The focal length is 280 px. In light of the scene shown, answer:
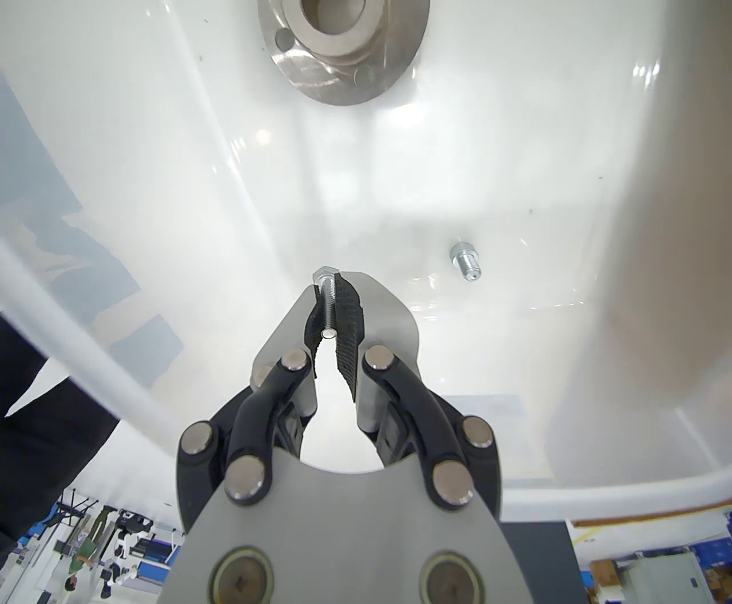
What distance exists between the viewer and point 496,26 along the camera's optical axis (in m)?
0.086

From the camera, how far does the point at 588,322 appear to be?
144mm

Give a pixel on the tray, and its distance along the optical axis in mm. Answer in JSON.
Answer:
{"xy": [400, 170], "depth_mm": 119}

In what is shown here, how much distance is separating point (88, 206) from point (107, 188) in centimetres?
2.1

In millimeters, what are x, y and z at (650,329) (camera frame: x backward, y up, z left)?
(-110, -17, -130)

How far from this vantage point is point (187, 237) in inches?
6.09

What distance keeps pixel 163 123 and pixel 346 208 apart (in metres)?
0.088

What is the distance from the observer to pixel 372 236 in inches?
5.53

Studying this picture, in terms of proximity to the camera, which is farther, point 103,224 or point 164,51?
point 103,224

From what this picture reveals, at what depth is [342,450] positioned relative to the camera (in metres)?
0.302

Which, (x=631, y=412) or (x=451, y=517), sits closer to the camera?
(x=451, y=517)

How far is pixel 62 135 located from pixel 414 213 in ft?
0.571

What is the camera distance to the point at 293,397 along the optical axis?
0.265 feet

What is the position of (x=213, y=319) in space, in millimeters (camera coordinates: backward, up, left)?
(-195, -20, 98)

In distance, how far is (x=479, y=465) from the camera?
0.208ft

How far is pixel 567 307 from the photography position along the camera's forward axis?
149mm

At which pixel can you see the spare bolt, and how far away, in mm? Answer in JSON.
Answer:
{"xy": [464, 261], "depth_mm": 134}

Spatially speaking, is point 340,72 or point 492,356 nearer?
point 340,72

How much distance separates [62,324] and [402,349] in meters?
0.092
